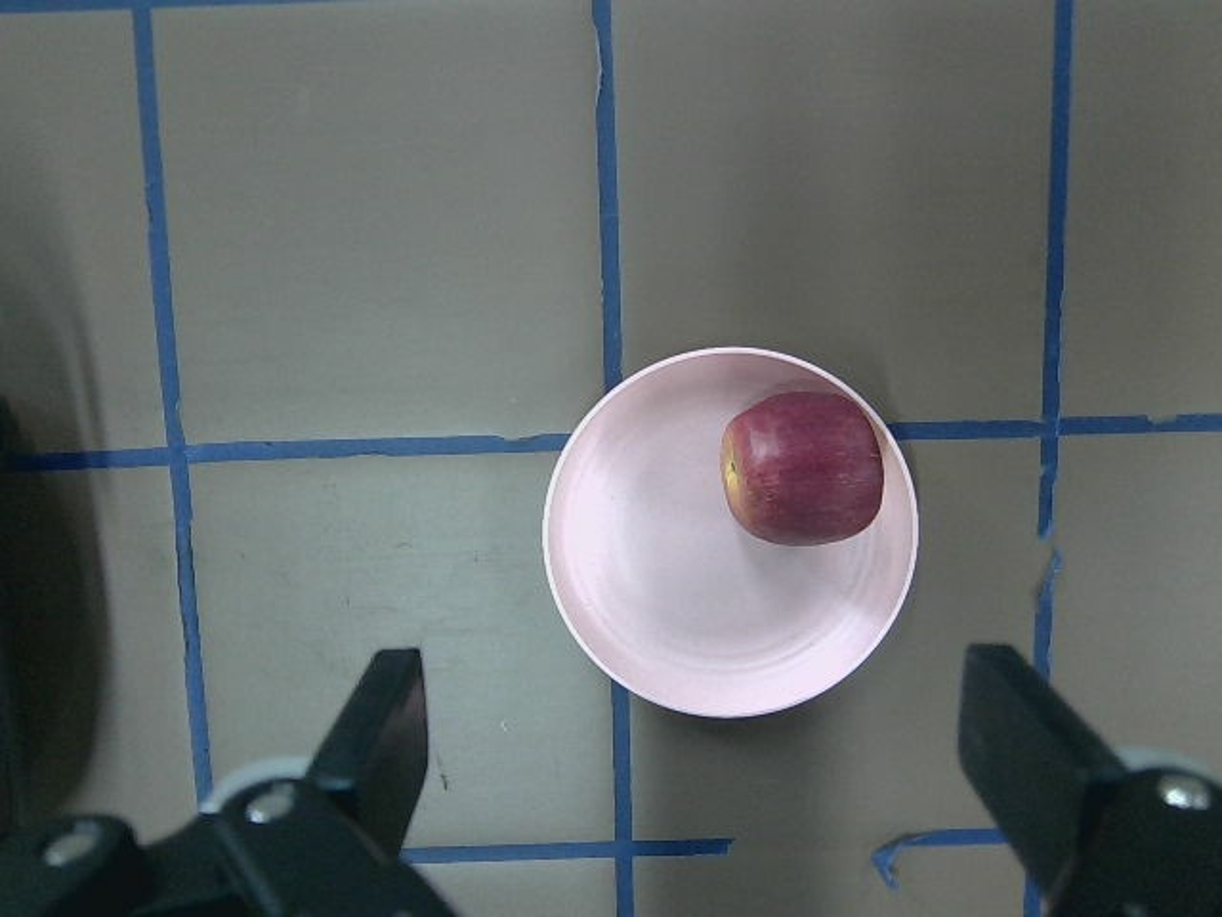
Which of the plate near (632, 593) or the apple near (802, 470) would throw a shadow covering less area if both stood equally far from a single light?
the apple
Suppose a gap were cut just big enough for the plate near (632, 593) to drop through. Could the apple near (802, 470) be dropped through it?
yes
